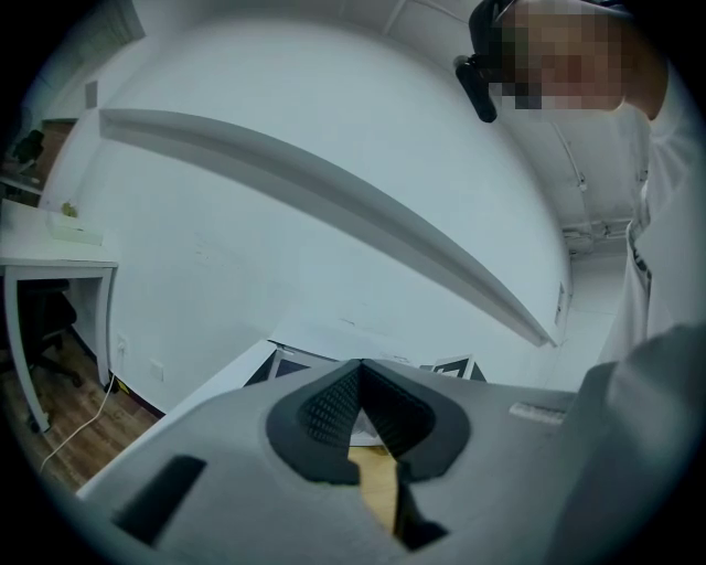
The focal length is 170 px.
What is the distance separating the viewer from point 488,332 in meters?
1.000

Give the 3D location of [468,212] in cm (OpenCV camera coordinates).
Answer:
(54.0, -32.6, 66.9)

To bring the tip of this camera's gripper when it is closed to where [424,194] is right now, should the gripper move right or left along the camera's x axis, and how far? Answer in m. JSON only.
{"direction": "right", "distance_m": 0.274}

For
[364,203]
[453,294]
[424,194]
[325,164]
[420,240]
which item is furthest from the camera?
[453,294]

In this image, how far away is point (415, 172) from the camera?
58.9cm

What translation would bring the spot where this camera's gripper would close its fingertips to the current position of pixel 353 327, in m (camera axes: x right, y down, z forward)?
(-0.013, 0.153, 0.611)

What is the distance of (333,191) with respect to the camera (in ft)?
2.224

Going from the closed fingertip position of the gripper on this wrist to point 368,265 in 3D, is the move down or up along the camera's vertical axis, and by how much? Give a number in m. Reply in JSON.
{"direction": "up", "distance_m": 0.122}

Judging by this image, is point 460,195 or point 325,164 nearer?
point 325,164

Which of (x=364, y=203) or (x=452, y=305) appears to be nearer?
(x=364, y=203)

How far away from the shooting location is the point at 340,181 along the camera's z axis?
23.99 inches

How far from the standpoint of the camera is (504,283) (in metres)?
0.781

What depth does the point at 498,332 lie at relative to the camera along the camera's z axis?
1.041 m

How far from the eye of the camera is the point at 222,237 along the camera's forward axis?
56.6 centimetres

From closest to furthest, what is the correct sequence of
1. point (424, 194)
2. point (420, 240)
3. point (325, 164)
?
point (325, 164) < point (424, 194) < point (420, 240)

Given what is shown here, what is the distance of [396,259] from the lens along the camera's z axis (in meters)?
0.772

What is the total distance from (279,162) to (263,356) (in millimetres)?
767

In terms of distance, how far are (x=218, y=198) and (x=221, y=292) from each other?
40.6cm

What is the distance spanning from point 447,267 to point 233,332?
3.601ft

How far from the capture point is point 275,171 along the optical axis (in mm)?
610

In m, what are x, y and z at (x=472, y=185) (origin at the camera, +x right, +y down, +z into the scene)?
(0.601, -0.484, 0.675)

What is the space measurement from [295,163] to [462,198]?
0.767 m

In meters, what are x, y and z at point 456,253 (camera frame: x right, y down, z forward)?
(0.509, -0.139, 0.755)

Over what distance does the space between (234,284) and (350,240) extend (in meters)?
0.518

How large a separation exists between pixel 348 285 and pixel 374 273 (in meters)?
0.134

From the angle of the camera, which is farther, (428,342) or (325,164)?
(428,342)

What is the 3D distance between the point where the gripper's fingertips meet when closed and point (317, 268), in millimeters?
599
